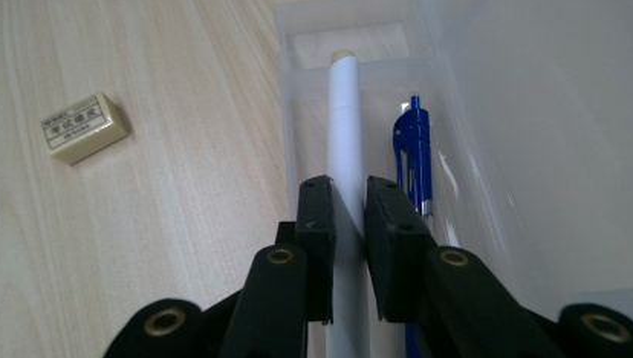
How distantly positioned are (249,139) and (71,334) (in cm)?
11.1

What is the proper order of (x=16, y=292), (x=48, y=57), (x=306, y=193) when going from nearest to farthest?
1. (x=306, y=193)
2. (x=16, y=292)
3. (x=48, y=57)

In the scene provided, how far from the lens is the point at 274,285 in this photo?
0.060m

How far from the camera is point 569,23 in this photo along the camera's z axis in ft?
0.585

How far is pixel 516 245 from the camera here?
5.51 inches

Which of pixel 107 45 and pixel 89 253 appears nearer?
pixel 89 253

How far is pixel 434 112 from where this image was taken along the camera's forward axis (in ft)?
0.530

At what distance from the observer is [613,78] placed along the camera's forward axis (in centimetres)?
16.5

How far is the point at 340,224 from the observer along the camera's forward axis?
93mm

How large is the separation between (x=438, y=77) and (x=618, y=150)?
0.288 ft

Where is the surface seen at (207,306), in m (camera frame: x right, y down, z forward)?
(-0.045, 0.053, 0.136)

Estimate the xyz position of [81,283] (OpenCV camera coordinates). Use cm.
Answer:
(-10.1, 4.5, 14.2)

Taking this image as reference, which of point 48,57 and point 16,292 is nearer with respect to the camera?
point 16,292

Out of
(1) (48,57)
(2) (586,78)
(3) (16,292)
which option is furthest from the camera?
(1) (48,57)

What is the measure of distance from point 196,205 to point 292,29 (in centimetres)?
10.6

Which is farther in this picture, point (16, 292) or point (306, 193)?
point (16, 292)

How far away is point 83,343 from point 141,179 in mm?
72

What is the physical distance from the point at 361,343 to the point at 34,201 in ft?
0.544

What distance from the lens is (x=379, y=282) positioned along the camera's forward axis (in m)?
0.078

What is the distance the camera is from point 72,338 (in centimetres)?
13.4

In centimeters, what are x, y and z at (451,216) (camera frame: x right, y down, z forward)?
(5.9, 1.6, 14.5)

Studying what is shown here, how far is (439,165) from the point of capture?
0.153m
